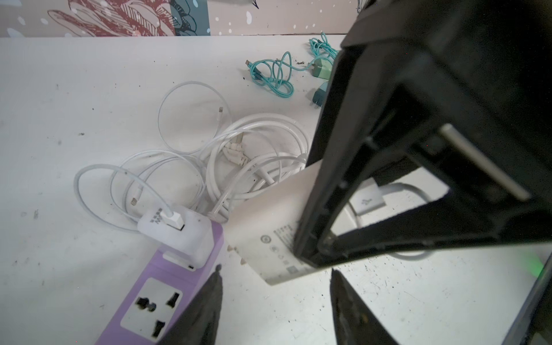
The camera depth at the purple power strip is 172 mm.
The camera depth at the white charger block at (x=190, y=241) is 146 mm.
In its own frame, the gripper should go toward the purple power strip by 77 mm left and 74 mm down.
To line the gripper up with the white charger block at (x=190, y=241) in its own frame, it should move 62 mm left and 24 mm down.
